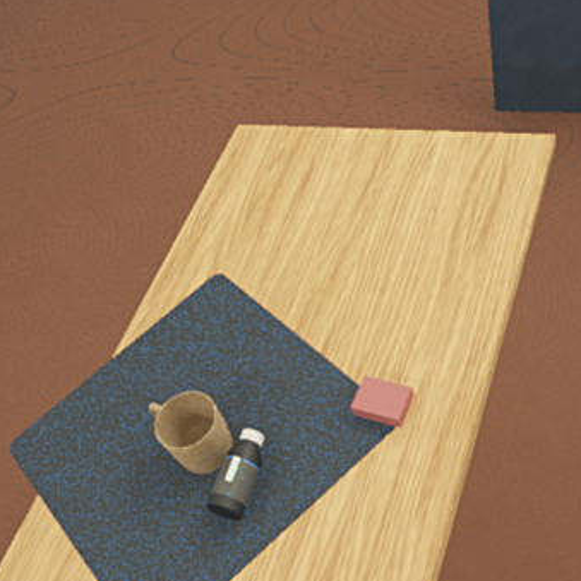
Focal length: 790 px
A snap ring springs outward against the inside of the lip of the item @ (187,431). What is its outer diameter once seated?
around 3 in
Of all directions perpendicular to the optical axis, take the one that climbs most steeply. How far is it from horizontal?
around 42°
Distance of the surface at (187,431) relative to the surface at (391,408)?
around 11 in
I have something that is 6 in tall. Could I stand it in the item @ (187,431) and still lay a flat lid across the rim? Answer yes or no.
no
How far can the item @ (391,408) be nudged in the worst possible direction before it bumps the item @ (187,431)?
around 7 in
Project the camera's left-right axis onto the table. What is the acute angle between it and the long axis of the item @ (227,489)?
around 71°
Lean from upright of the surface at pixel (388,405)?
around 90°
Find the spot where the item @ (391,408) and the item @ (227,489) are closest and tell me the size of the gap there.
around 5 in
